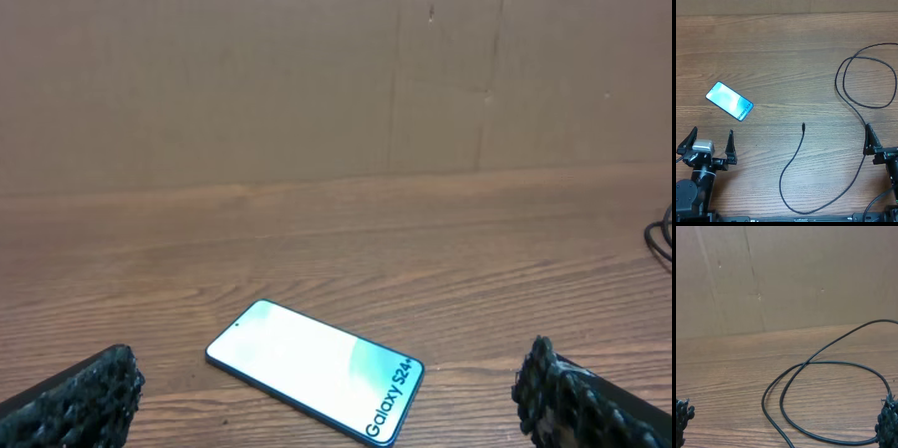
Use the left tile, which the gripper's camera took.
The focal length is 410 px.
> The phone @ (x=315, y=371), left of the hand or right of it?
Left.
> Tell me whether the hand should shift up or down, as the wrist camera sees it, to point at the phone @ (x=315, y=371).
Down.
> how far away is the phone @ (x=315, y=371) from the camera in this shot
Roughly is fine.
12 inches.
